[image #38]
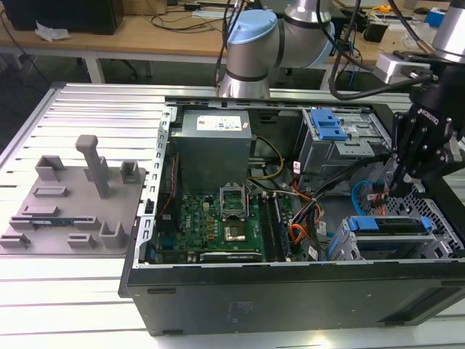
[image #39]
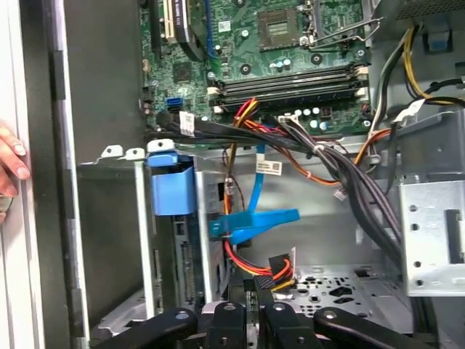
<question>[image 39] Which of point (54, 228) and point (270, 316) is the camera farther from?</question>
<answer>point (54, 228)</answer>
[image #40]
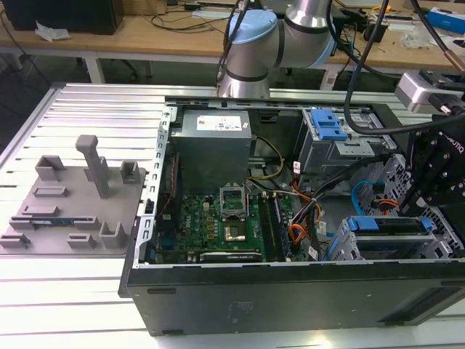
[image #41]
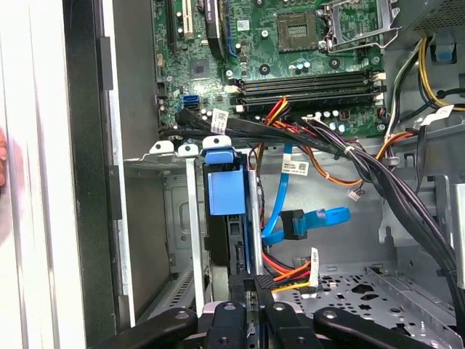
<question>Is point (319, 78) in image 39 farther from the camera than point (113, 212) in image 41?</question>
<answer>Yes</answer>
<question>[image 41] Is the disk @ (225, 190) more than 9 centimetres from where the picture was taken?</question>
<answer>Yes</answer>
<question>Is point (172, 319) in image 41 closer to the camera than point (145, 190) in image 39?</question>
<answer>Yes</answer>
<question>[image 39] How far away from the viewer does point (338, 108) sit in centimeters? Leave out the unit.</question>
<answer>29.6</answer>
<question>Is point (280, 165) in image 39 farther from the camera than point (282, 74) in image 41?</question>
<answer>No</answer>
